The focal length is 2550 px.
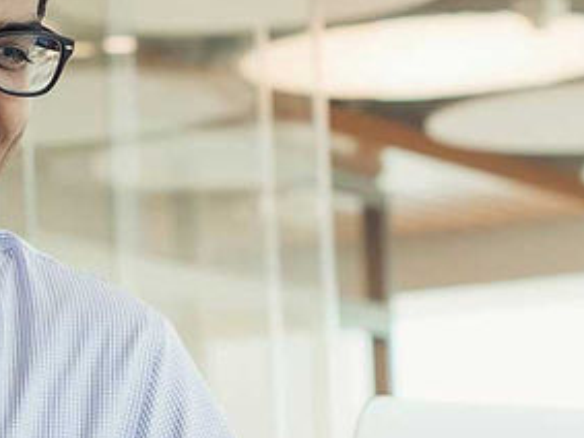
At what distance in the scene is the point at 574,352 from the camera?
41.1 feet

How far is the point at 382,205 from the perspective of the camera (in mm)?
6997

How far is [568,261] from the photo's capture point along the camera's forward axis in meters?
12.2

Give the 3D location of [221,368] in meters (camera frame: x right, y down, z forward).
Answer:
(-0.12, 0.26, 4.48)

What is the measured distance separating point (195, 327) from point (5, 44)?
2.80 m

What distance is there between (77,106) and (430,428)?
316cm

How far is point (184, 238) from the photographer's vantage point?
4.42 m

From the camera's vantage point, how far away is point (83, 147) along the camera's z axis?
13.6ft

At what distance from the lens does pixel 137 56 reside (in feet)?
14.1

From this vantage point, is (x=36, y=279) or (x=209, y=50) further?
(x=209, y=50)

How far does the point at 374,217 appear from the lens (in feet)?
22.9

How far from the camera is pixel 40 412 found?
1629 mm

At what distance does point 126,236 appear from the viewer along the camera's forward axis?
4.21 meters

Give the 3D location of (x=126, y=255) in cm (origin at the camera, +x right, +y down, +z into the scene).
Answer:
(-27, 6, 422)

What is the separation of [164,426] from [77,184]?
8.05ft

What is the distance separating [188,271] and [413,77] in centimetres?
327

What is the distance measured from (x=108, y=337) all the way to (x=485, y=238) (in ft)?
35.9

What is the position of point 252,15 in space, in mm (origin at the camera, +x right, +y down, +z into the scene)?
(-70, -365, 4608)

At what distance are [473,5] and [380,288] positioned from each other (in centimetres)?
80
